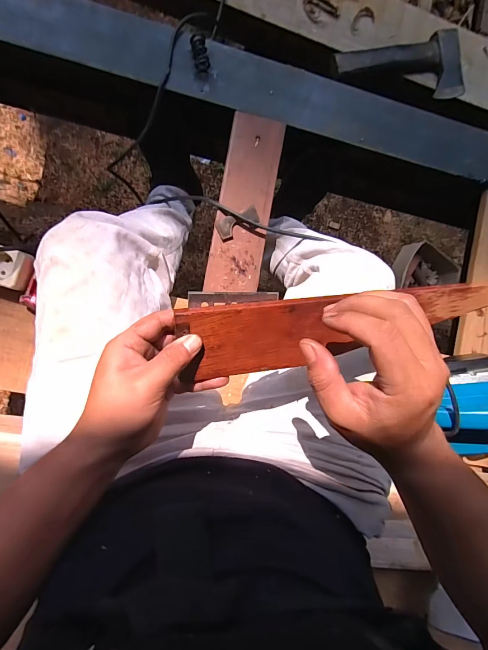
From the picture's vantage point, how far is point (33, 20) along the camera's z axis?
523 millimetres

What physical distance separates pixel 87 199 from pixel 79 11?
98.9 cm

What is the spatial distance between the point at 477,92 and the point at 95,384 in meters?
0.902

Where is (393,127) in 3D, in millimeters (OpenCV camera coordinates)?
(278, -366, 622)

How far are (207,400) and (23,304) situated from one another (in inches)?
12.37

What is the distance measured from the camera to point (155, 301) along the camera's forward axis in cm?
46.2

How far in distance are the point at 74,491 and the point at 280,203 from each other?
2.347 feet

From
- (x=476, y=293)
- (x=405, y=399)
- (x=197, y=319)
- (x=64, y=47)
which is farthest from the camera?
(x=64, y=47)

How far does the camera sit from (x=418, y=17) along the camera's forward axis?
2.223 feet

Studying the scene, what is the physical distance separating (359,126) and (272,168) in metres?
0.186

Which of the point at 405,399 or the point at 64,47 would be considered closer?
the point at 405,399

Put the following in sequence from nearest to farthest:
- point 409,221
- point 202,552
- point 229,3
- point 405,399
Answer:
point 405,399
point 202,552
point 229,3
point 409,221

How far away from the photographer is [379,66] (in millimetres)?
635

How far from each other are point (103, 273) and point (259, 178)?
32.7 cm

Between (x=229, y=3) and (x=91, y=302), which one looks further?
(x=229, y=3)

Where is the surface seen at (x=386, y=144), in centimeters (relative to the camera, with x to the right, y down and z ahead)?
(26.3, -33.3, 61.9)

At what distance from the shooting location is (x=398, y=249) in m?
1.641

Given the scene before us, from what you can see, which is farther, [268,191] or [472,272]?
[472,272]

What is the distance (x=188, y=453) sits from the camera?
34.6cm

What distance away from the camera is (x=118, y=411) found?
0.248 m

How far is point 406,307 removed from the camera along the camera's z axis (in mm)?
221

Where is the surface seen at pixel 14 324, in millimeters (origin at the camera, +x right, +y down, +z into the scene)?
(-347, -1, 506)

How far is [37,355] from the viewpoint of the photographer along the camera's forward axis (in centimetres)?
39.1
